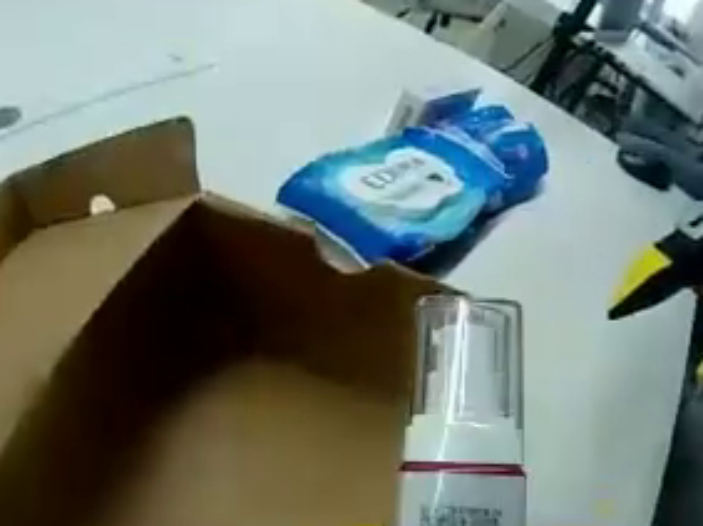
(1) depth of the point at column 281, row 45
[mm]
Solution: 626 millimeters
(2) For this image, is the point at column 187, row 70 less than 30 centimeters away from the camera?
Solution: No
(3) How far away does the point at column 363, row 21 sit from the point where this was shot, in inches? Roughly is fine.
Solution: 31 inches
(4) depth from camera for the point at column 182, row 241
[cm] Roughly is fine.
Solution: 24 centimeters
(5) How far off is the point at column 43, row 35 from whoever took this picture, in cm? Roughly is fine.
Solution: 52 centimeters
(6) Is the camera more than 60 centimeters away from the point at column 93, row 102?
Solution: No
